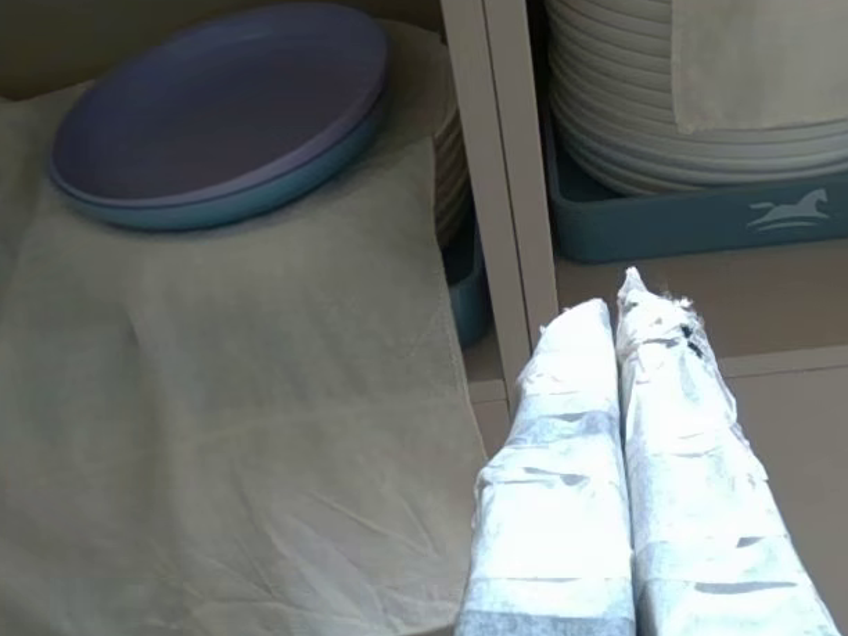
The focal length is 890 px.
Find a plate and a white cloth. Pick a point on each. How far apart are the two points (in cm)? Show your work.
Plate: pixel (244, 94), depth ≈ 52.6 cm
White cloth: pixel (103, 452), depth ≈ 46.1 cm
Offset across the image ≈ 21.2 cm
Depth offset = 52.6 - 46.1 = 6.5 cm
Distance = √(offset across the image² + depth offset²) = √(21.2² + 6.5²) = 22.2 cm
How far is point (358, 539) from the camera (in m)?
0.490
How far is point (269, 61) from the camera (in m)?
0.545
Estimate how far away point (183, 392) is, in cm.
45.1
